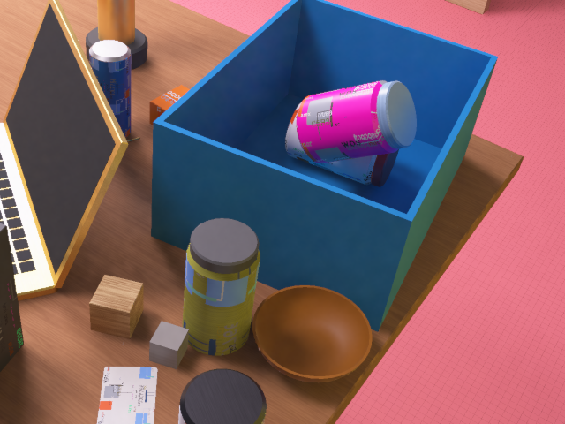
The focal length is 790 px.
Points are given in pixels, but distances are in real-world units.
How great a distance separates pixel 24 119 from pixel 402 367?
3.740ft

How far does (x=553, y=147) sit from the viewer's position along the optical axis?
2636 millimetres

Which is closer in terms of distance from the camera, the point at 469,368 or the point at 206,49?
the point at 206,49

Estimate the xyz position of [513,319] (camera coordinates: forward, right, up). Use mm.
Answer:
(2010, 593, -275)

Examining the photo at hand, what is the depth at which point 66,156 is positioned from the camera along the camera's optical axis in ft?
2.92

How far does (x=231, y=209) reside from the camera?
884 millimetres

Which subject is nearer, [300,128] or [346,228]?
[346,228]

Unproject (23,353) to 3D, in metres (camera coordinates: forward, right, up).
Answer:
(0.816, -0.267, -0.146)

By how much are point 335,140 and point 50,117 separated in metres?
0.34

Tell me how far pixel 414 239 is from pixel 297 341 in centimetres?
17.7

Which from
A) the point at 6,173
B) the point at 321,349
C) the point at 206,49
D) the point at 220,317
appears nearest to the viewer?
the point at 220,317

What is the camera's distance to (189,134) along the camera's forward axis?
0.85m

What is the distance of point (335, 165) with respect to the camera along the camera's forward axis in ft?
3.49

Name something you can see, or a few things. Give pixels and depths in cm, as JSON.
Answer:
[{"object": "block", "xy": [169, 344], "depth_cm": 80.8}, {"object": "jar", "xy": [220, 285], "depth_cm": 76.6}, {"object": "laptop", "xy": [33, 160], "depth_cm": 97.1}]

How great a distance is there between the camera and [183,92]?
114.8cm

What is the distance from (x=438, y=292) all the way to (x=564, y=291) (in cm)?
35.9

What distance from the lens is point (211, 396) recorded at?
2.206 ft

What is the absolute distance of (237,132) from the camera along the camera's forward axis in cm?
109.7
